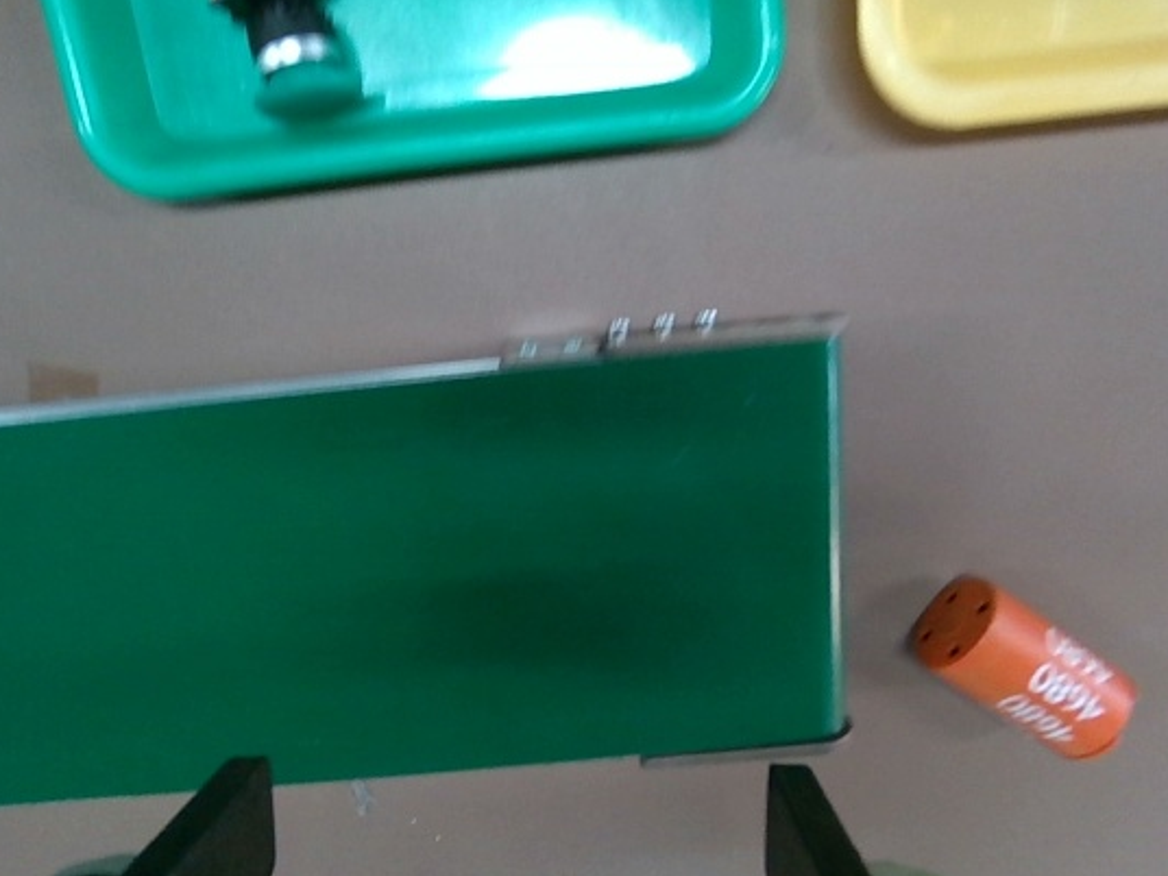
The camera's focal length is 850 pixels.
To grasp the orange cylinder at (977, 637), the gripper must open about 0.041 meters.
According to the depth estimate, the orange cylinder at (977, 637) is 0.336 meters from the camera.
